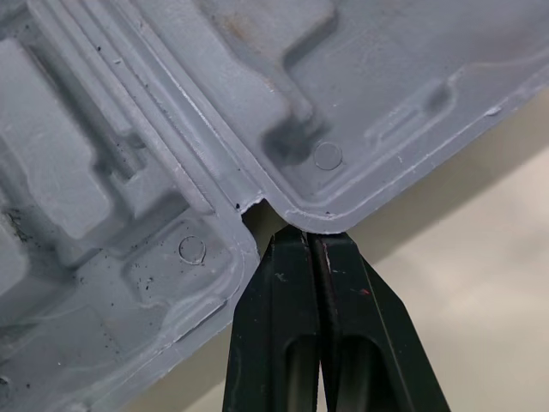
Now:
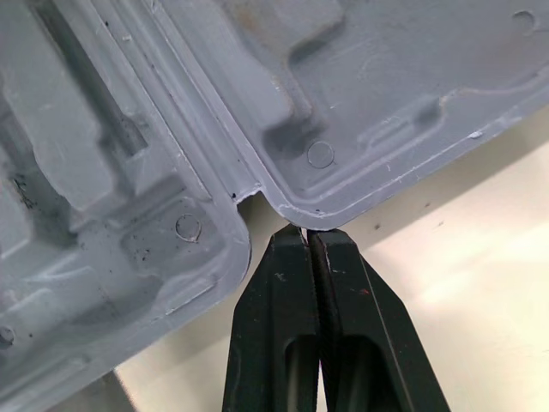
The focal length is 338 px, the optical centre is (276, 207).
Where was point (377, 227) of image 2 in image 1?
hidden
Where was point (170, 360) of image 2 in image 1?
out of view
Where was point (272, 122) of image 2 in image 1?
moved
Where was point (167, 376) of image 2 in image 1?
out of view
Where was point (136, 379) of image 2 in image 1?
out of view
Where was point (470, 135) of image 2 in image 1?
moved
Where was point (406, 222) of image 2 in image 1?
hidden
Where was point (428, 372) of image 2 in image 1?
on the gripper
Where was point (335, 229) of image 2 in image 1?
on the gripper
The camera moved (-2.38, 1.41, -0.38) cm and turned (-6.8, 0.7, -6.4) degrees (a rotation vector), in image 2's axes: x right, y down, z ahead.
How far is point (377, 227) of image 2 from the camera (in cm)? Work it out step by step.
In image 1: hidden, so can't triangulate
Depth by eye ≈ 13.3 cm
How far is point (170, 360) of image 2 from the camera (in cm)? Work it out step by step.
In image 1: out of view, so can't triangulate
Depth by eye ≈ 13.8 cm
